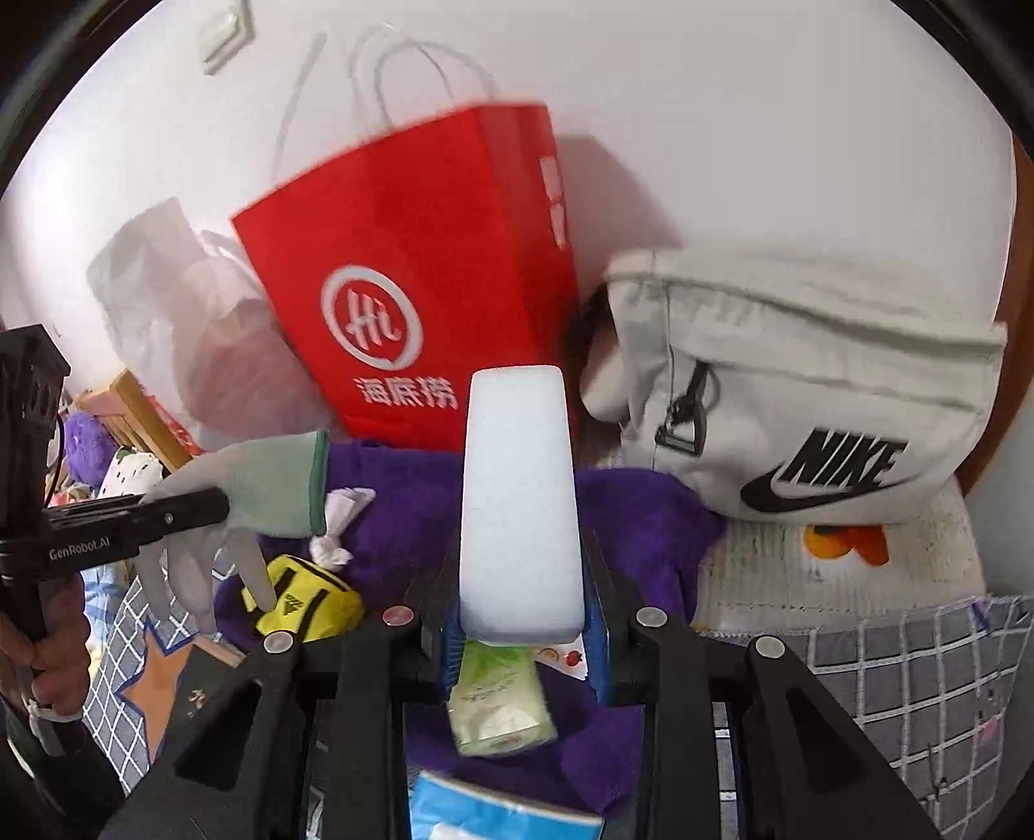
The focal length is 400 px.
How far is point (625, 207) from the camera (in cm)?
26.8
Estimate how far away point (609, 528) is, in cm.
26.8
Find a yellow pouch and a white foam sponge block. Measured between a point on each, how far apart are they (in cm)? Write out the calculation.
Yellow pouch: at (317, 605), depth: about 24.1 cm
White foam sponge block: at (518, 529), depth: about 10.1 cm
Gap in the image plane: about 17.6 cm
Depth gap = 24.1 - 10.1 = 14.0 cm
Total distance = sqrt(gap in the image plane^2 + depth gap^2) = sqrt(17.6^2 + 14.0^2) = 22.5 cm
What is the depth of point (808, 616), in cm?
19.8
